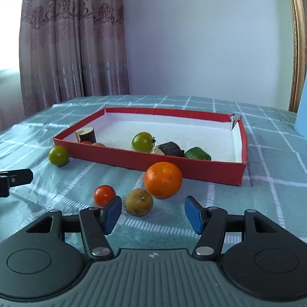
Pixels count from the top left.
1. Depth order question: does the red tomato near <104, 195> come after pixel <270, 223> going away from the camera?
yes
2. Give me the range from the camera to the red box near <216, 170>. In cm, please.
approximately 20.7 cm
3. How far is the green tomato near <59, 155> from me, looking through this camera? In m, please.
approximately 0.255 m
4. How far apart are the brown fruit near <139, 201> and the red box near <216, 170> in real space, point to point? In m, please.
approximately 0.101 m
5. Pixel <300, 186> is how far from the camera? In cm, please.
approximately 19.4 cm
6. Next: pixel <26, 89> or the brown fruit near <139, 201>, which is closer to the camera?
the brown fruit near <139, 201>
